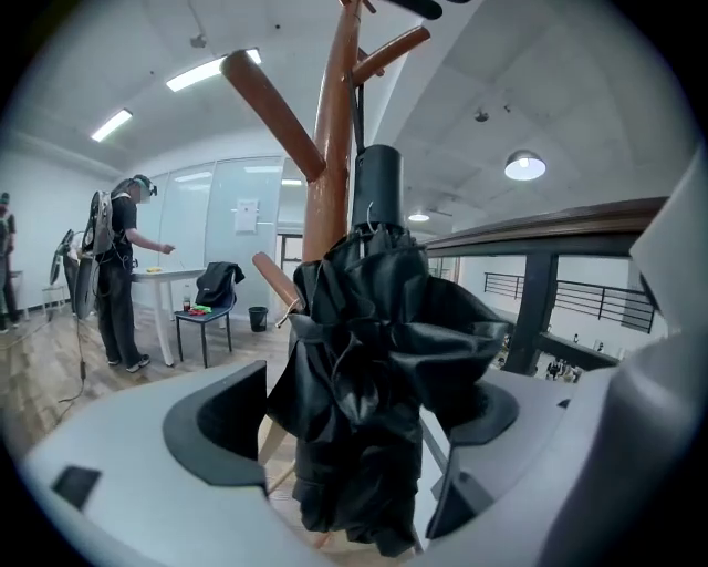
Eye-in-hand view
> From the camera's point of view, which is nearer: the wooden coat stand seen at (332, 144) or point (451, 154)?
The wooden coat stand seen at (332, 144).
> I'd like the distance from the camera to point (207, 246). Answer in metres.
1.99 metres.
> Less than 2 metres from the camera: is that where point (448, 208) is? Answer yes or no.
No.
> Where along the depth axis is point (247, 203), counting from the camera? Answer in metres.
2.01 metres.
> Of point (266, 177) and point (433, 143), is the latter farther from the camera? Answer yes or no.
Yes.
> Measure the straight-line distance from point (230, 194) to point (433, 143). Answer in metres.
3.72 metres.
